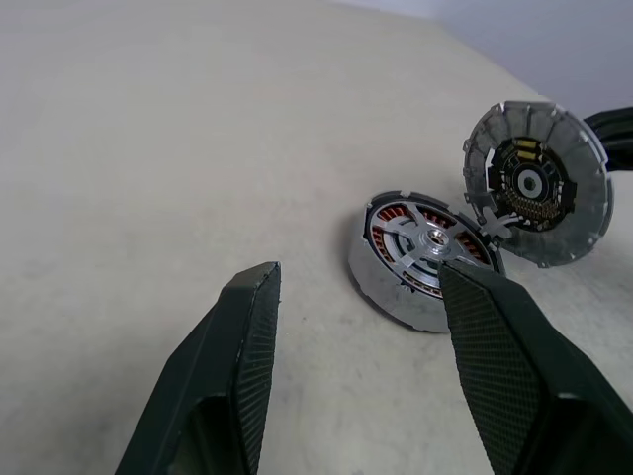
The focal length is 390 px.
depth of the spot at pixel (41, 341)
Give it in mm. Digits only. 153
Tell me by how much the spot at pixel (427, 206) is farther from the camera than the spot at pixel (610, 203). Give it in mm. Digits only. 73
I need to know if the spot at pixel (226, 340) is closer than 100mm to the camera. Yes
